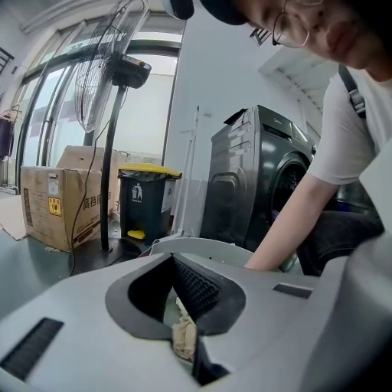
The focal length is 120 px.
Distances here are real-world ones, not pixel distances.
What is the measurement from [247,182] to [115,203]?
3.768 feet

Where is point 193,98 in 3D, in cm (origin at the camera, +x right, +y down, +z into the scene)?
(1.8, -98.6, 99.1)

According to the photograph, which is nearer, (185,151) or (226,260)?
(226,260)

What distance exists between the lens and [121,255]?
0.495 metres

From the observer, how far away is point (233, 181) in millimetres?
569

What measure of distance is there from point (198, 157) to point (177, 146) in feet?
0.717

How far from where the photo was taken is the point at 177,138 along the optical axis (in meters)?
1.002

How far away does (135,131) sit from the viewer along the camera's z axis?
3.706 feet

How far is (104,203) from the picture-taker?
0.427 meters

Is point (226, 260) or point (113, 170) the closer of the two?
point (226, 260)

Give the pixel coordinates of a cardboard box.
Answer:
(57,206)

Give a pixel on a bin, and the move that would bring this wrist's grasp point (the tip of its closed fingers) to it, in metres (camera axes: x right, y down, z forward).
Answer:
(146, 205), offset (-0.300, 0.007, 0.582)

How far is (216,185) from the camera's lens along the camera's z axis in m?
0.741

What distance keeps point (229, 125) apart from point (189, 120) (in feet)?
1.872

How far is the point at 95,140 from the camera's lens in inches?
38.46

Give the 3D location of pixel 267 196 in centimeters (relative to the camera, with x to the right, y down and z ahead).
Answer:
(29.0, 0.1, 44.7)

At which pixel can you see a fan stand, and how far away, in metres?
(106, 166), 0.414 metres

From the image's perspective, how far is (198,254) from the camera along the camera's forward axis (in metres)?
0.351

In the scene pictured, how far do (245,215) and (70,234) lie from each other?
2.880ft

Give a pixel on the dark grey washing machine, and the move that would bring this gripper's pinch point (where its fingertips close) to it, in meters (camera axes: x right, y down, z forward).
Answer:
(260, 176), offset (0.261, -0.129, 0.317)
